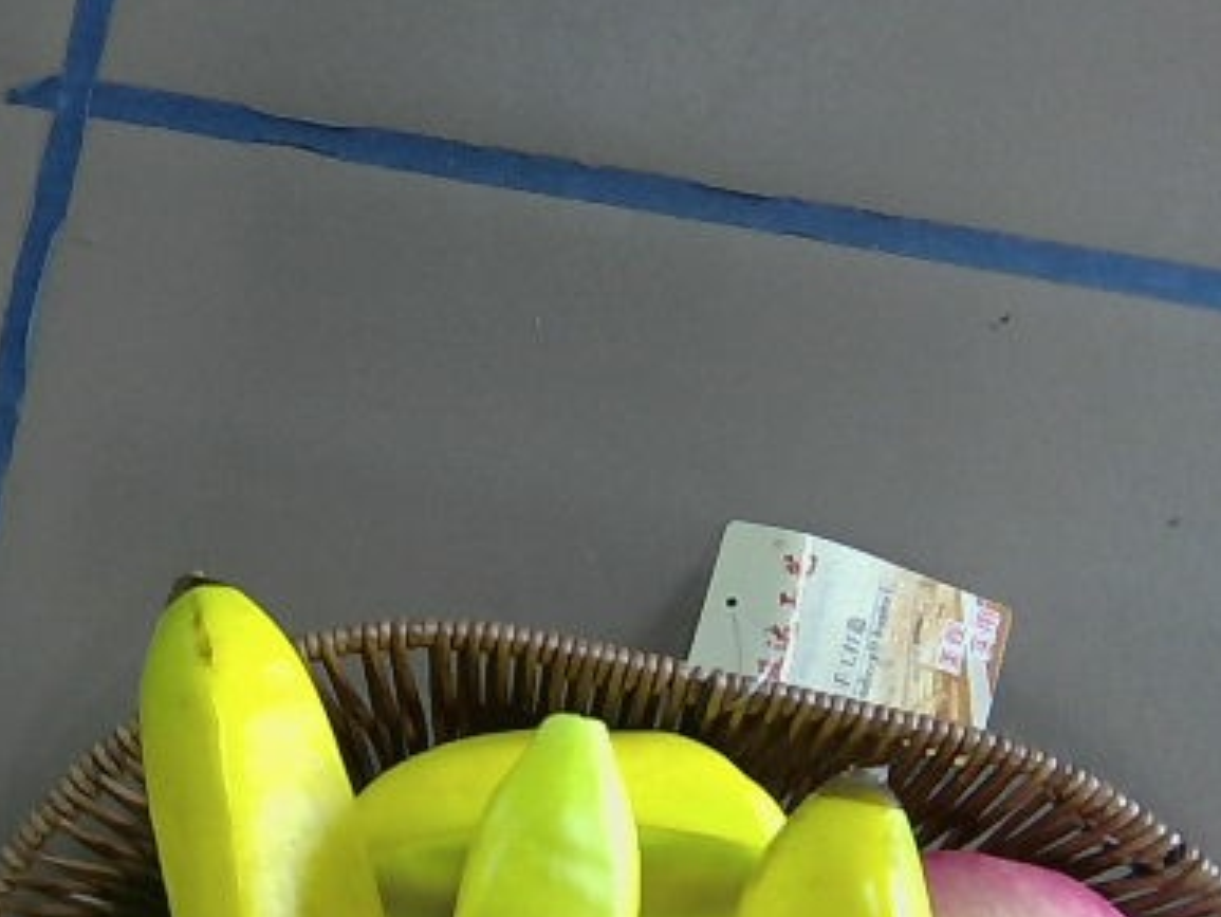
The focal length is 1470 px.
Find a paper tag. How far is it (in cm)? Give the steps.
Location: (800, 610)
Edge pixels: (708, 589), (999, 653)
Size in pixels = sqrt((999 - 708)**2 + (653 - 589)**2) = 298 px
Real size ~ 7.2 cm
Distance from the camera = focal length * real size / size in pixels = 1470 * 7.2 / 298 = 35.5 cm
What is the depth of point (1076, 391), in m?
0.363
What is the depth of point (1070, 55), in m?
0.370
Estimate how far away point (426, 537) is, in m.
0.366
